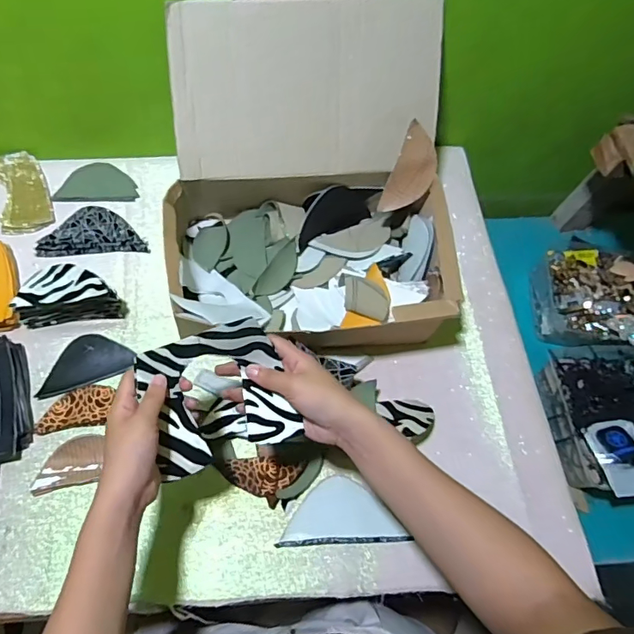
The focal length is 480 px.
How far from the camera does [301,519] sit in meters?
0.53

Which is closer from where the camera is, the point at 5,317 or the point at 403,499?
the point at 403,499

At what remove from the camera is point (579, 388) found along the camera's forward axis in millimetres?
728

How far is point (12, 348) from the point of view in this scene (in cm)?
54.8

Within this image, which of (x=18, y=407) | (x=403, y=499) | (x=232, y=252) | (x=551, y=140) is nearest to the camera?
(x=403, y=499)

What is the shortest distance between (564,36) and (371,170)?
30.0 cm

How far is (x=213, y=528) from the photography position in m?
0.52

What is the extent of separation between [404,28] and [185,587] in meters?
0.66

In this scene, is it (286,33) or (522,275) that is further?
(522,275)

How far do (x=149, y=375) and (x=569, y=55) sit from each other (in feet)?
2.20

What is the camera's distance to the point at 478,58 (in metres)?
0.68

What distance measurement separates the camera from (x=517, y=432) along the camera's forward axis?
593 mm

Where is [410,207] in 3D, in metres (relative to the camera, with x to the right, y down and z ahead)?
(0.118, -0.147, 0.675)

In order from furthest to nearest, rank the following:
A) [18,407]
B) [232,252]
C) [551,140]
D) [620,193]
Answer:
[620,193]
[551,140]
[232,252]
[18,407]

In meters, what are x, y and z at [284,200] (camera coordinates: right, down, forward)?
(-0.051, -0.158, 0.658)

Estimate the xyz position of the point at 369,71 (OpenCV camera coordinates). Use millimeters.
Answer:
(55, -288, 585)

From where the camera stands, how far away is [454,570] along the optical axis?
1.285 ft

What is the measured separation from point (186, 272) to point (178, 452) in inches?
9.65

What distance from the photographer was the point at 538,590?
366mm

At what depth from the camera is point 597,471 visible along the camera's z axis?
0.67 metres

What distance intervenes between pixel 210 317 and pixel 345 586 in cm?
32.0

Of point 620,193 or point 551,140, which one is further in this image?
point 620,193

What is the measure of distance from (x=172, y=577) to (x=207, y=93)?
1.774ft
